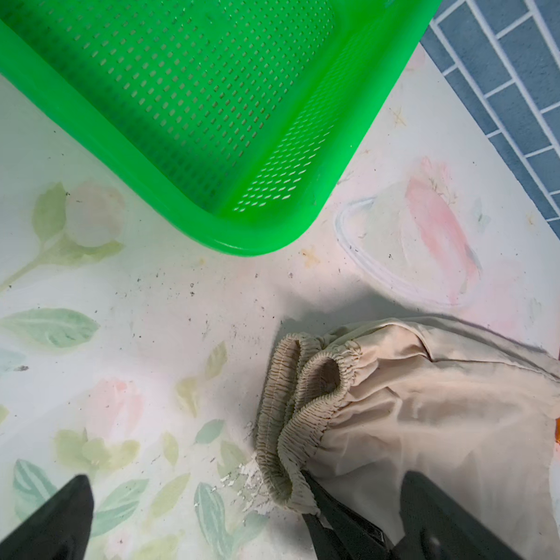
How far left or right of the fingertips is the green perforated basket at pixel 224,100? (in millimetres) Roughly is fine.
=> left 15 mm
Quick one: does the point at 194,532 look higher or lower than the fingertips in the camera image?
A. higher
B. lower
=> B
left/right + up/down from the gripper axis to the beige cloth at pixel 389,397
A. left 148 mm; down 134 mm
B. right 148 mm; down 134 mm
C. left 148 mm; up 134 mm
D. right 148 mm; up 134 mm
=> B
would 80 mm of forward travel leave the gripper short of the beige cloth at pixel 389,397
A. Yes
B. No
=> A
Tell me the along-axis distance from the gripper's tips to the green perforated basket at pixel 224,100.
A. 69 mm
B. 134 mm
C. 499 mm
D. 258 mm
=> D
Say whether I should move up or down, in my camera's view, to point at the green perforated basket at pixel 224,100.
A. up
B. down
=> A
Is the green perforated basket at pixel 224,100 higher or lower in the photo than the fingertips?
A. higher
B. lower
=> A
